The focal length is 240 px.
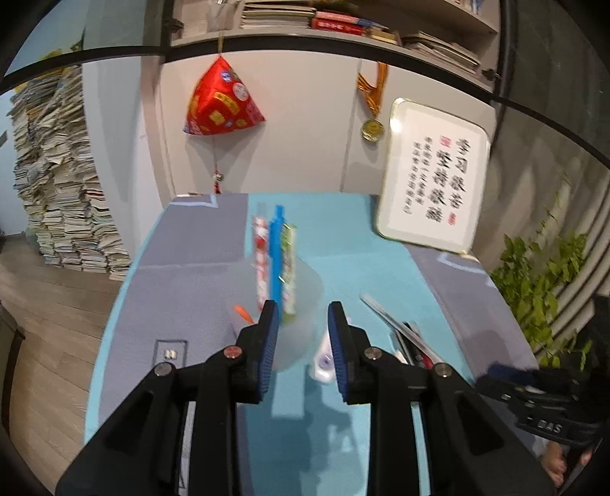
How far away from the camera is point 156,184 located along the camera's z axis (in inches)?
21.61

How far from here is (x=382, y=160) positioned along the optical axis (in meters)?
0.636

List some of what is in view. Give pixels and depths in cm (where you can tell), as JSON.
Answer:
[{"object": "frosted translucent plastic pen cup", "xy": [302, 305]}, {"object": "bright blue pen", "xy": [275, 251], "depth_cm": 18.0}]

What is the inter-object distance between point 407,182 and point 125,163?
70.1 cm

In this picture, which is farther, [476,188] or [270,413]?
[476,188]

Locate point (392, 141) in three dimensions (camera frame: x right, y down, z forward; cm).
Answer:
(13.8, -17.2, 33.0)

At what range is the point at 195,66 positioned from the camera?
1.316ft

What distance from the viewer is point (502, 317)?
0.256 meters

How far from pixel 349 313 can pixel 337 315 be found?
16.7cm

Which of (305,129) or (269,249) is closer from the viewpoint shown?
(269,249)

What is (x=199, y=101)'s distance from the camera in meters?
0.359

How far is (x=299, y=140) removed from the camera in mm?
581

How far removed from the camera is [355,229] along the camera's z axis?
38.5 cm

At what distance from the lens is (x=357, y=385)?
0.219 feet

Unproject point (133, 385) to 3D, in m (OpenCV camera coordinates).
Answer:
(-0.178, 0.140, 0.159)

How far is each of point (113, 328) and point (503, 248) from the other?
1.051 meters

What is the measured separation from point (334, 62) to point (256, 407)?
67.2 cm

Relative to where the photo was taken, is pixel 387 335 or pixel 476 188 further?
pixel 476 188
